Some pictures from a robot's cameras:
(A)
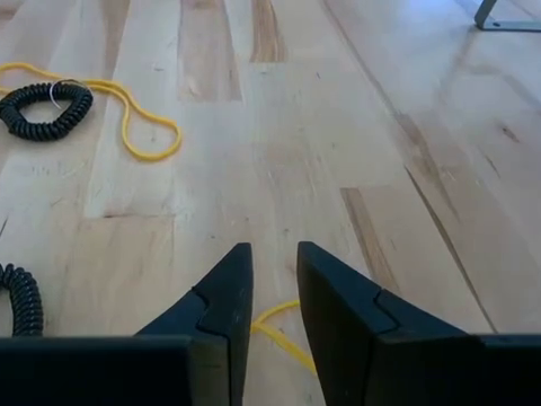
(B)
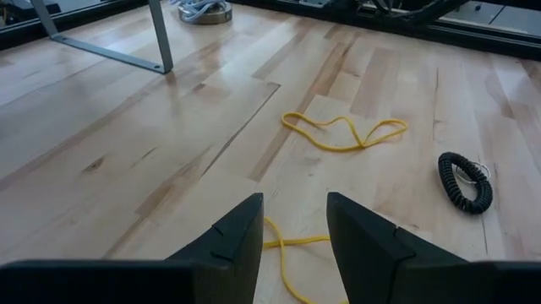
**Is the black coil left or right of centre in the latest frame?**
right

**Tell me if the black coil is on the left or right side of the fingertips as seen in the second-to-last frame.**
left

